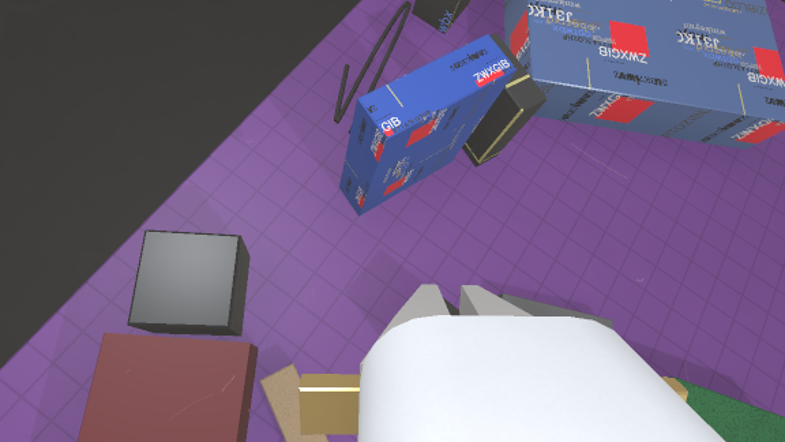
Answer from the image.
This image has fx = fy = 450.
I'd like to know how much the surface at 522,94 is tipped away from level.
1 deg

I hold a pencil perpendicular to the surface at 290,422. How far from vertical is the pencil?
0 deg

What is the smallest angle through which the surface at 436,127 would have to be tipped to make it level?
90 deg

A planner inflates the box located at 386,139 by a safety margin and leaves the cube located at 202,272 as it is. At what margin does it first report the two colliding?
3.0 inches

